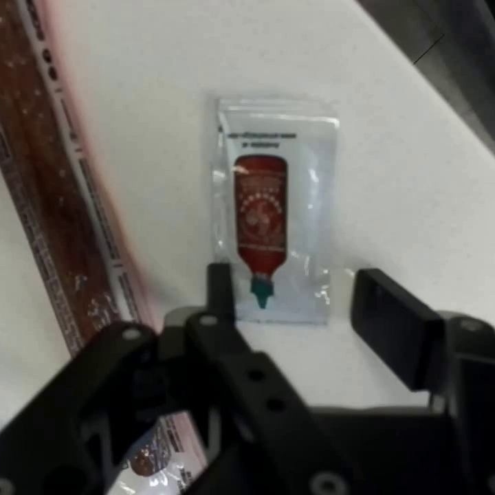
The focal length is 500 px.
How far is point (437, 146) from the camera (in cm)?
14.8
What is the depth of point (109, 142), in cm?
15.5
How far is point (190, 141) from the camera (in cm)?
15.3
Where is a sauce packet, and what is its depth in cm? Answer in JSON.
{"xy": [278, 131], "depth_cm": 14.7}
